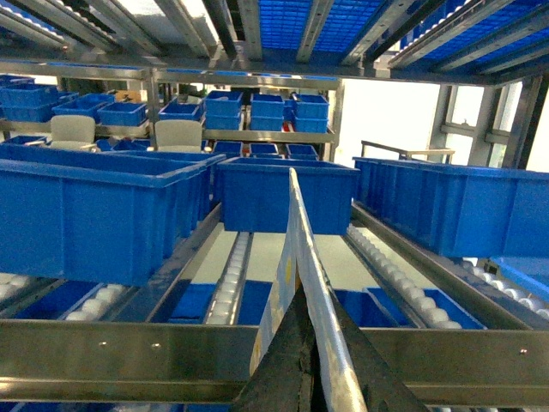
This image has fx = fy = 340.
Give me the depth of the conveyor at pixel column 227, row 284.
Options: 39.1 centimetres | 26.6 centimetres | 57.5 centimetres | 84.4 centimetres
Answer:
57.5 centimetres
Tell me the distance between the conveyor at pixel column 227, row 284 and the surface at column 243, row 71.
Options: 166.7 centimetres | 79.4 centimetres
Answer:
79.4 centimetres
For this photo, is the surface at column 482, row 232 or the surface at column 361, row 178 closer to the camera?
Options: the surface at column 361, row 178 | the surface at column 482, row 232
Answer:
the surface at column 482, row 232
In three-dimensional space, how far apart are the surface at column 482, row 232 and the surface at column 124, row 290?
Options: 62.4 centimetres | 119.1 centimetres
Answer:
62.4 centimetres
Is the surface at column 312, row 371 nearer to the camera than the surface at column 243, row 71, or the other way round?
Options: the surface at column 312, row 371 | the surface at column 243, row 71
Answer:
the surface at column 312, row 371
